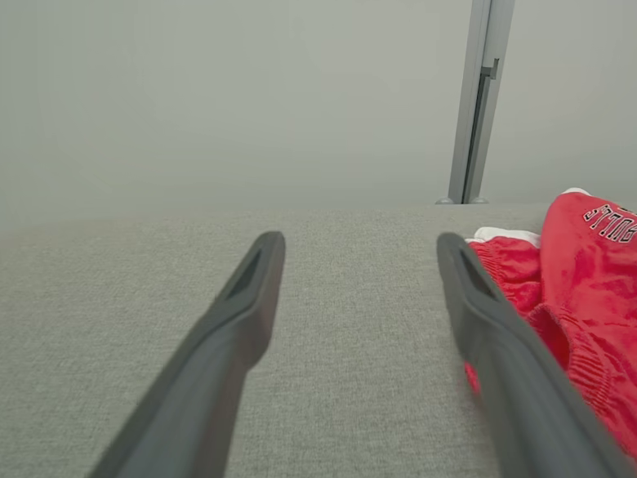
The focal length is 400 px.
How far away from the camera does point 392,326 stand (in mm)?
281

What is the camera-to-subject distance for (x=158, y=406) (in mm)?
68

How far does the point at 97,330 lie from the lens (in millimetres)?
307

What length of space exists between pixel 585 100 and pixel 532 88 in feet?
0.353

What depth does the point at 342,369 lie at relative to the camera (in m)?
0.255

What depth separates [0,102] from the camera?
0.725 metres

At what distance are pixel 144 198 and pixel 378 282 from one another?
0.624 meters

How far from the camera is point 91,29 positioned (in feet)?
2.151

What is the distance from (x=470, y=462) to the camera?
0.654 ft

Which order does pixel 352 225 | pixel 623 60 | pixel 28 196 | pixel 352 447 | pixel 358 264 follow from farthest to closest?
1. pixel 28 196
2. pixel 623 60
3. pixel 352 225
4. pixel 358 264
5. pixel 352 447

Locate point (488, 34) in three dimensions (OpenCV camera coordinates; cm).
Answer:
(28.2, -34.2, 62.2)

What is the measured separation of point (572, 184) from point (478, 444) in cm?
71.5

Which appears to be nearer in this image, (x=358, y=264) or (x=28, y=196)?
(x=358, y=264)

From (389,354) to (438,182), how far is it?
565 mm

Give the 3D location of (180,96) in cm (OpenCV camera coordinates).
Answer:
(-23.3, -24.2, 70.4)

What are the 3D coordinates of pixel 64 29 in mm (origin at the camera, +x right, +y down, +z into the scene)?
(-401, -331, 658)

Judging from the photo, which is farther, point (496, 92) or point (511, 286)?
point (496, 92)

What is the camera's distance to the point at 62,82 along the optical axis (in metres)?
0.702

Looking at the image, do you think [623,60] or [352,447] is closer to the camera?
[352,447]

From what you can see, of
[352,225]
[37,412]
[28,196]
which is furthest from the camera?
[28,196]

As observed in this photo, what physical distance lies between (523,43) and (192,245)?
611mm

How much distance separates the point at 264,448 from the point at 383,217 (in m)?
0.275

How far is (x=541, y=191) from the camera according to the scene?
75.8cm
